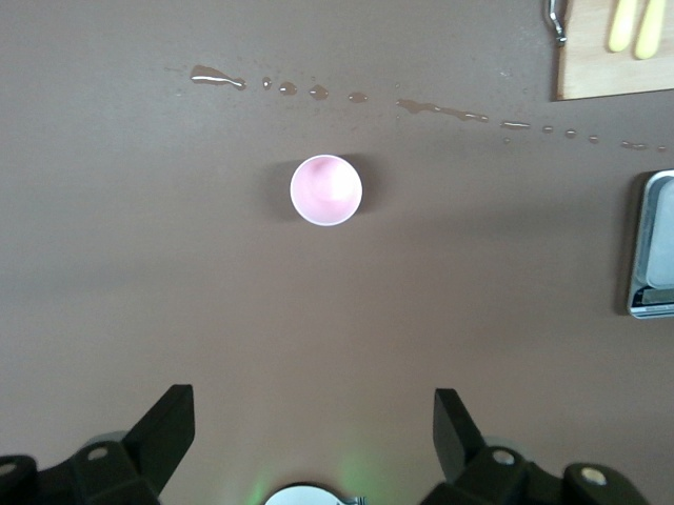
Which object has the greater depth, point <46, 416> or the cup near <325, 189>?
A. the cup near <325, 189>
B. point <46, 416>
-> B
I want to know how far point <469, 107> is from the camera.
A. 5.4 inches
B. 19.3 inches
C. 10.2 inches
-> B
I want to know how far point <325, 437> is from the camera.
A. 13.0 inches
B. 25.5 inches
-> B
